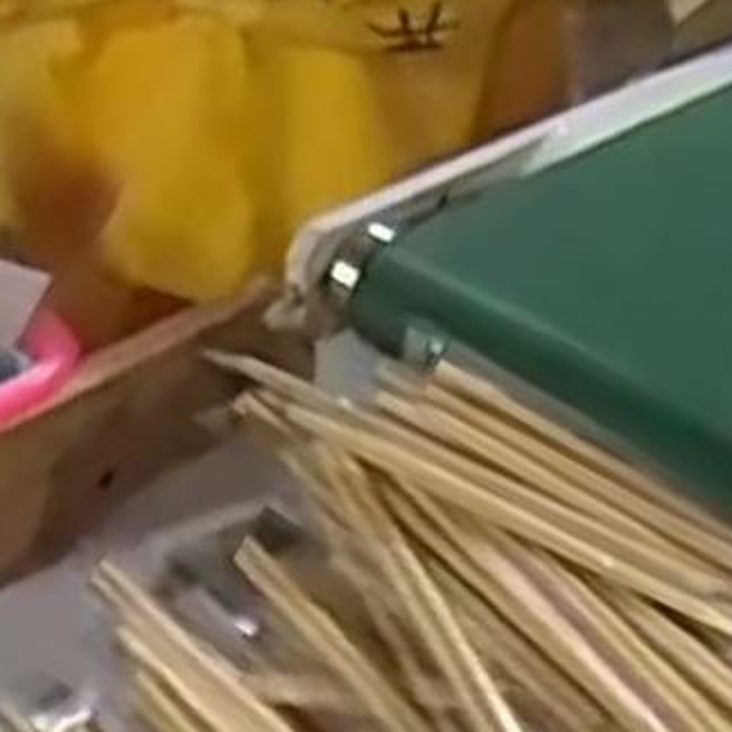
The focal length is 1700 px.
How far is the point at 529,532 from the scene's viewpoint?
0.555 meters

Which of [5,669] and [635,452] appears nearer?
[635,452]

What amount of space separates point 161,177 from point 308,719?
334mm

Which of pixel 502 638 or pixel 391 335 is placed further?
pixel 391 335

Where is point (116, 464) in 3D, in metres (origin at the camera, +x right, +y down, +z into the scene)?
(-0.101, 0.039, 0.702)

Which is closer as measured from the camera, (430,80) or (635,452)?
(635,452)

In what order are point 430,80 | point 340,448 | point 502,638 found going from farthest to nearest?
1. point 430,80
2. point 340,448
3. point 502,638

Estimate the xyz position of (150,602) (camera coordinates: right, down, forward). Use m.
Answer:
(-0.073, 0.080, 0.597)

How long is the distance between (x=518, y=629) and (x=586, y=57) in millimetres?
1379

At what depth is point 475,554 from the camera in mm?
559

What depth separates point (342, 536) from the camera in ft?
1.960

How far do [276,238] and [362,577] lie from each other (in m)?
0.237

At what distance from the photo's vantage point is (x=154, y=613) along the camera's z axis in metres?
0.594

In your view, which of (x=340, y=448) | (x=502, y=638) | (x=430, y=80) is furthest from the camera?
(x=430, y=80)

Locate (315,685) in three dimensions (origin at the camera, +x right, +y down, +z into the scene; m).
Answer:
(-0.016, 0.103, 0.565)

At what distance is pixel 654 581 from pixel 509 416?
3.46 inches

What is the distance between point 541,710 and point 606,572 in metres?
0.048

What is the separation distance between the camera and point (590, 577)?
54.0 centimetres

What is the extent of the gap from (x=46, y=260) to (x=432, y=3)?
0.274 meters

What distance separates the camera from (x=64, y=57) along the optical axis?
788mm

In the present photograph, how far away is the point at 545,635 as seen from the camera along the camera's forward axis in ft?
1.740

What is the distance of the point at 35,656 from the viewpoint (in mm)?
630

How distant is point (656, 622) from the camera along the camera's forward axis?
1.719ft
